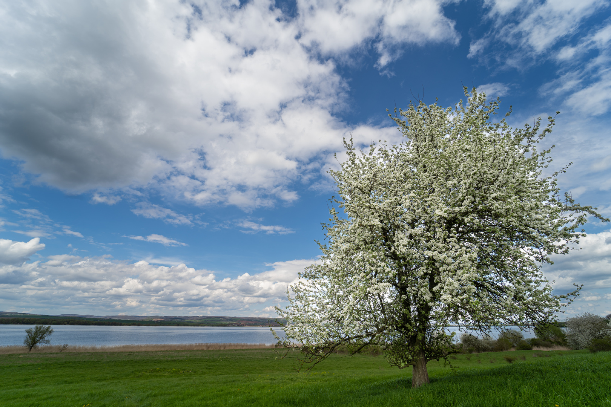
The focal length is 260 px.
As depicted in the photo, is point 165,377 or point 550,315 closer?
point 550,315

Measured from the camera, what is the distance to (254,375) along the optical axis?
31.2 m

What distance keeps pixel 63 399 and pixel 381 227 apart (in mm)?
24985

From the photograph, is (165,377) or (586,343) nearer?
(165,377)

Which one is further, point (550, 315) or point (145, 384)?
point (145, 384)

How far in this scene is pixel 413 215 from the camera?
456 inches

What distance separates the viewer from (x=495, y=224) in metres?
11.6

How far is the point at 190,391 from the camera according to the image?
63.0ft

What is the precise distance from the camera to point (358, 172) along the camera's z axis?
14539mm

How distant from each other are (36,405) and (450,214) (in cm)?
2788

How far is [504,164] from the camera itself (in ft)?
37.3

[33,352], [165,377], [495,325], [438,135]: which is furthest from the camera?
[33,352]

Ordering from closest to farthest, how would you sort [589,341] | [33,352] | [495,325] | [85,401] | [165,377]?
[495,325] → [85,401] → [165,377] → [589,341] → [33,352]

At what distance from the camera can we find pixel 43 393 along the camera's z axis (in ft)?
67.2

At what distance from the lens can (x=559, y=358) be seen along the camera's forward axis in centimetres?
1727

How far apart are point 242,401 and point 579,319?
174 ft

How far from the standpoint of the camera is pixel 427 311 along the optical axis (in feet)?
38.0

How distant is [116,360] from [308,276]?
1823 inches

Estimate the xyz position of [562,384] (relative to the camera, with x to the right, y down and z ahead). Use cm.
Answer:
(770, 542, 775)

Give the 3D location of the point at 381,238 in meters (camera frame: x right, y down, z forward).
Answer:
(3.61, 1.66, 12.34)

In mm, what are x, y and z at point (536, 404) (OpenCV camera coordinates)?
(5560, 4851, 6242)

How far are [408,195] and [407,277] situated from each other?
3.58 m

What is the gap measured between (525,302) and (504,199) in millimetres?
4186
